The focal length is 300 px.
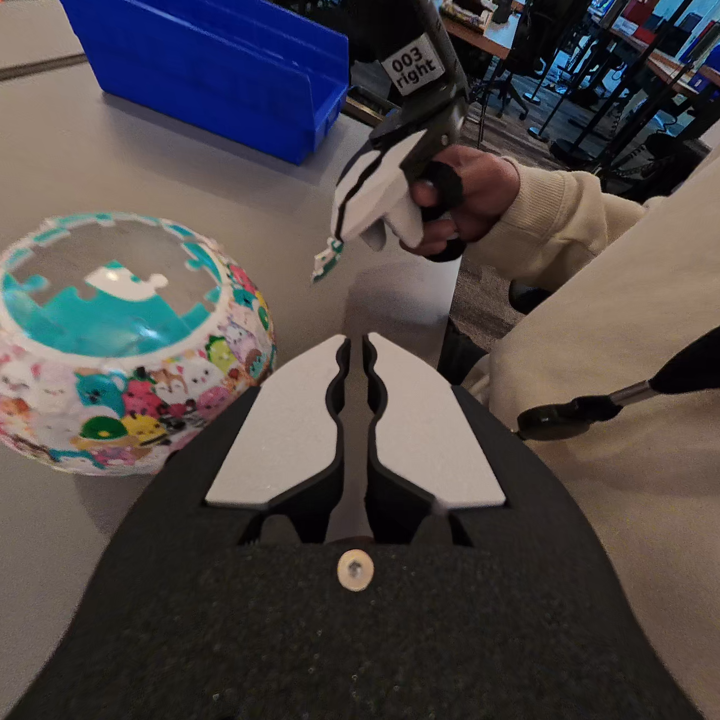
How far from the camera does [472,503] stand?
0.063 m

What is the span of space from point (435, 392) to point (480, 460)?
0.084 feet

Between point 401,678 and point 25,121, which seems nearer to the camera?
point 401,678

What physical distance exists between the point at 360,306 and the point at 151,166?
0.287m

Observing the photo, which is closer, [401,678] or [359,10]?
[401,678]

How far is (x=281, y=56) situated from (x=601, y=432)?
2.154 ft

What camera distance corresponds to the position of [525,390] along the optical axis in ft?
0.746

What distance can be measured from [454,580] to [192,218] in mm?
378

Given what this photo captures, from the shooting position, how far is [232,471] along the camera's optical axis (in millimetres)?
69

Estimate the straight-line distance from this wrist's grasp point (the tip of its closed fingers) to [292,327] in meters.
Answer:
0.150

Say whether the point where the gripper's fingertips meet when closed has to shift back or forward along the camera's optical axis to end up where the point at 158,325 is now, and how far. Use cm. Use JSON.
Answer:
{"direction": "back", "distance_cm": 3.1}

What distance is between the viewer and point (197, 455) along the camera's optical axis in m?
0.073

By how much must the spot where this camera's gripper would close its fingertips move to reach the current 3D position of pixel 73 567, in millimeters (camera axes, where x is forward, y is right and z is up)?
(18, -151, -120)

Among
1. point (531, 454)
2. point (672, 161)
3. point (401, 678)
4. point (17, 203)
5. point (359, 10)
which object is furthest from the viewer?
point (672, 161)

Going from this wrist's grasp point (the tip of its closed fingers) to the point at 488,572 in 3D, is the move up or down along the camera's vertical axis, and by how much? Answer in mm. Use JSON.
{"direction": "down", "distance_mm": 44}

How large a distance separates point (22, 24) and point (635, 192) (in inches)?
133.99

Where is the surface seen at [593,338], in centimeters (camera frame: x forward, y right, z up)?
(20.0, 15.5, 1.4)

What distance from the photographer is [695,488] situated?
0.131 metres

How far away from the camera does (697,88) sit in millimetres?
1918

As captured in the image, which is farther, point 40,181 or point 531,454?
point 40,181

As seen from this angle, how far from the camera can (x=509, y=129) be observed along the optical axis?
9.838ft

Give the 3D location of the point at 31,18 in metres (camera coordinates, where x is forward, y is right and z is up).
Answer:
(0.435, -0.473, 0.492)

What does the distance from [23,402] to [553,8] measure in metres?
3.997

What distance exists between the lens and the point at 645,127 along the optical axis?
298.4cm

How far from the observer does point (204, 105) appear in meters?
0.380

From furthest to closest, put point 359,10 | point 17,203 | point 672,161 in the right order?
point 672,161 → point 17,203 → point 359,10

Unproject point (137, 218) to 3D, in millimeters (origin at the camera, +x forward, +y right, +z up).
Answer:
(132, -97, 62)
